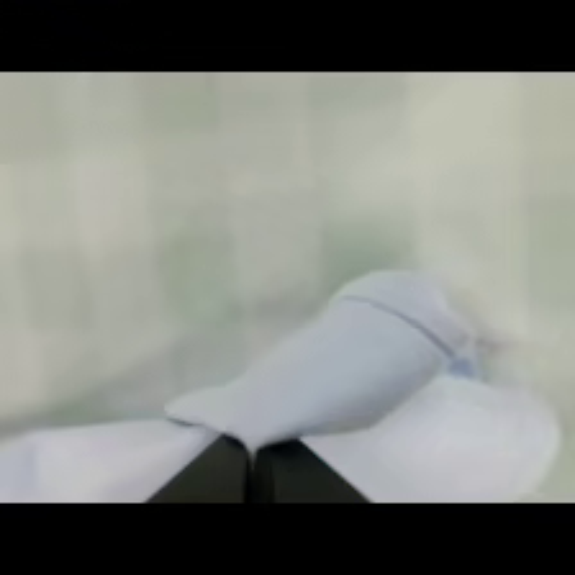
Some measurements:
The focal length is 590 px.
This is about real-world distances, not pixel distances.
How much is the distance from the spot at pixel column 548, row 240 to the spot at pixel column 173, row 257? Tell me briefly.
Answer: ~6.5 inches
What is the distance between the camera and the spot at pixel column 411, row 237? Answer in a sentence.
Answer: That's 9.7 inches.
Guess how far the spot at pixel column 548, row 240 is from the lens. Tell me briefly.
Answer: Around 9.0 inches.
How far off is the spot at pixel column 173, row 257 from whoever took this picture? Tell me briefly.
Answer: About 11.4 inches.
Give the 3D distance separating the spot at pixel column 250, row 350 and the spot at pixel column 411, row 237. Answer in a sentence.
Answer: I'd say 3.6 inches.
